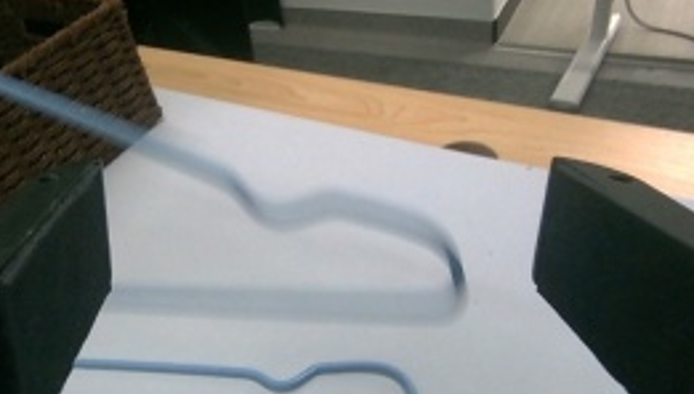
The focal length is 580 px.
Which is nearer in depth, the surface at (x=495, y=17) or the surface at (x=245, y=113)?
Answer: surface at (x=245, y=113)
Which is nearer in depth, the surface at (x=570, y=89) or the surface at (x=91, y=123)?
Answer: surface at (x=91, y=123)
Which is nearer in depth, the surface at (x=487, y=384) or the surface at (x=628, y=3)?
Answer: surface at (x=487, y=384)
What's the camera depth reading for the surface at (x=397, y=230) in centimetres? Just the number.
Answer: 40
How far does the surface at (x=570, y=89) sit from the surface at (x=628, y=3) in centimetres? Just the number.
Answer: 60
